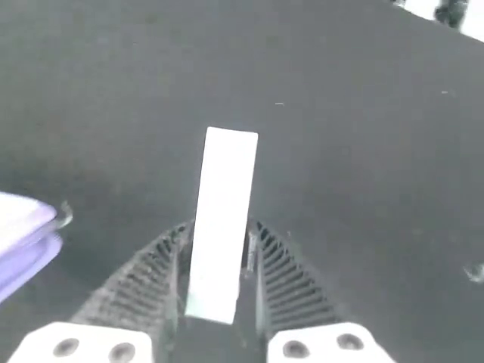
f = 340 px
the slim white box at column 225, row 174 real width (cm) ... 2
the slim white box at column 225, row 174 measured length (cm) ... 7
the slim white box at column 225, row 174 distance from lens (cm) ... 12
